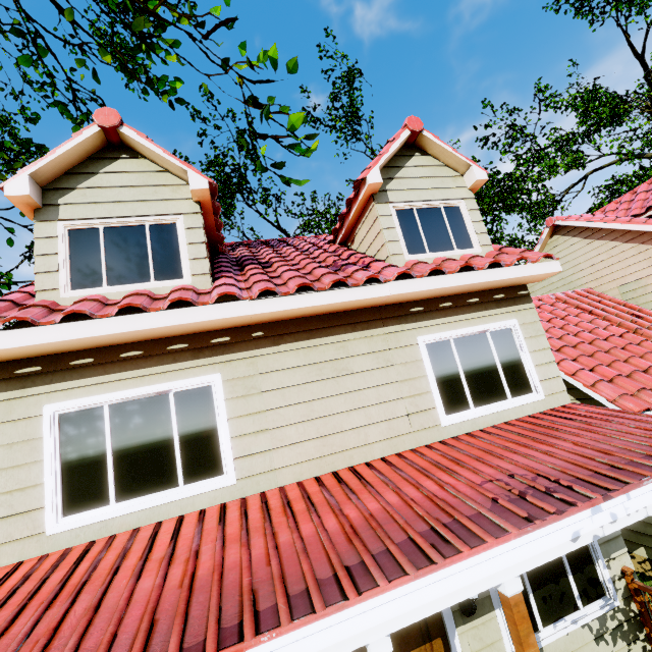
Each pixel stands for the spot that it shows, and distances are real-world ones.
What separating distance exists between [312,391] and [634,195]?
13.6 m

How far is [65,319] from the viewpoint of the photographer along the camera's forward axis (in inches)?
162

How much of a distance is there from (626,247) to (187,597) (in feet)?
46.1

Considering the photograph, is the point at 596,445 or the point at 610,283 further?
the point at 610,283

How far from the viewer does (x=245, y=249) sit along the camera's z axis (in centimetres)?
729

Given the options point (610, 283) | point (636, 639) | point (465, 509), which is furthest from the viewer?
point (610, 283)

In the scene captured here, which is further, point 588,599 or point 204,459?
point 588,599

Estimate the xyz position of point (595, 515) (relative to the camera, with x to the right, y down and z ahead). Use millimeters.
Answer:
(2331, 1644, 2820)

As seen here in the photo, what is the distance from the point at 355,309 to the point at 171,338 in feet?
8.68

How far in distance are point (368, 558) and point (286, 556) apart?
2.38 feet

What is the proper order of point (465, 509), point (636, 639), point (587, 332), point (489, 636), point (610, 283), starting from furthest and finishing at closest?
point (610, 283) > point (587, 332) > point (636, 639) > point (489, 636) > point (465, 509)

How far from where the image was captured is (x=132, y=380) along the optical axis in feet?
13.5

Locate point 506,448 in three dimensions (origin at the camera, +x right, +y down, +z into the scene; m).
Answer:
(2.31, 1.57, 4.16)

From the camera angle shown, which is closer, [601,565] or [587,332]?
[601,565]

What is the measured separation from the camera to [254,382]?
14.6 ft

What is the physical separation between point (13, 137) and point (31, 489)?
27.9 metres

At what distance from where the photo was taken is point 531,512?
9.40 feet

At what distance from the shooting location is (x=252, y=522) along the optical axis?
11.3 feet

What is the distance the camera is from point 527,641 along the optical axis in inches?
102

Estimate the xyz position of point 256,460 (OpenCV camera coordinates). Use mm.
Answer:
(-896, 1732, 4184)

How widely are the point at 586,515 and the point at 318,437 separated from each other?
286 centimetres

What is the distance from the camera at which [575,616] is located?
4.59m

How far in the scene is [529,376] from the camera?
550 cm
